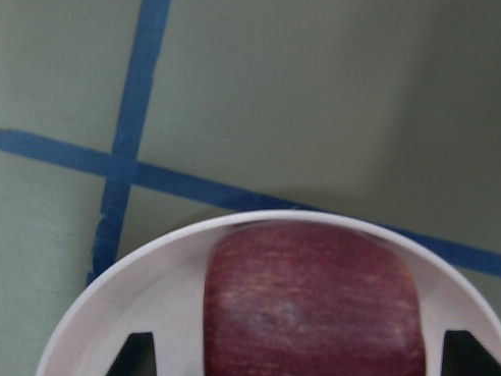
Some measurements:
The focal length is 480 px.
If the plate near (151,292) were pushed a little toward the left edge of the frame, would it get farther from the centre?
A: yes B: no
A
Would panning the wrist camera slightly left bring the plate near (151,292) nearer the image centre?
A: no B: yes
B
